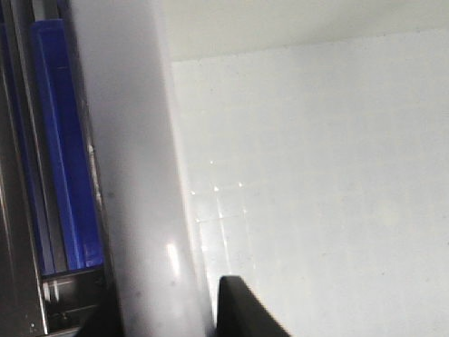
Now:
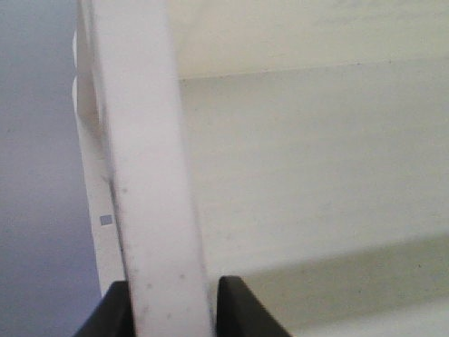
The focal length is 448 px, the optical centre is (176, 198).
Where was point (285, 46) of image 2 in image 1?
[301, 21]
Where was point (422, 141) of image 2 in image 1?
[444, 122]
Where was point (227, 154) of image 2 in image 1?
[236, 137]
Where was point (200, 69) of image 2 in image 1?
[208, 46]
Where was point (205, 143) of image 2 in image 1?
[213, 126]
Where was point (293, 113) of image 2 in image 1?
[308, 93]
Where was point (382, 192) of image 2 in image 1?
[400, 177]
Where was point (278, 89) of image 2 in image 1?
[293, 67]
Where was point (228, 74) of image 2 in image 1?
[238, 51]
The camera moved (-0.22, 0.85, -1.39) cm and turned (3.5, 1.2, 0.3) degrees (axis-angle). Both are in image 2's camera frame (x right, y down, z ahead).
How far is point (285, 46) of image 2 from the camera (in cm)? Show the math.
Same point in image 1: (301, 21)
Lens distortion: small
Corrected for the turn = (301, 21) rotated by (-3.5, -1.2, -0.3) degrees = (288, 52)
Parallax in y = 52 - 46 = 6 px, too small to triangulate
Depth ≈ 29.3 cm
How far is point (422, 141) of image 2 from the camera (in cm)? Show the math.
Same point in image 1: (444, 122)
Lens distortion: small
Corrected for the turn = (444, 122) rotated by (-3.5, -1.2, -0.3) degrees = (429, 149)
Parallax in y = 149 - 141 = 8 px, too small to triangulate
Depth ≈ 34.9 cm
